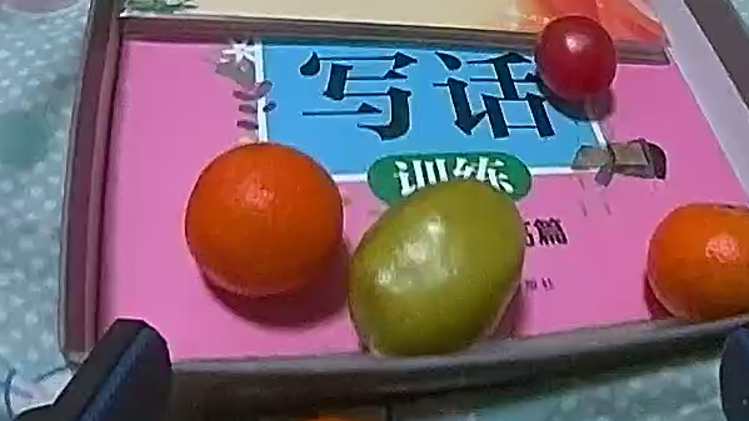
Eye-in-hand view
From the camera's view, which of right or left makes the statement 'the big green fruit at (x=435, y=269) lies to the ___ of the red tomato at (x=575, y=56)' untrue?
Right
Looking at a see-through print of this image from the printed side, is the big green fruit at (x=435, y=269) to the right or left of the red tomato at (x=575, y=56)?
Left
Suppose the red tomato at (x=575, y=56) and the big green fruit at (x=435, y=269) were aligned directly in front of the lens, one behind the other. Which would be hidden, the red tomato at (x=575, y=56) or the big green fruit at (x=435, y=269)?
The red tomato
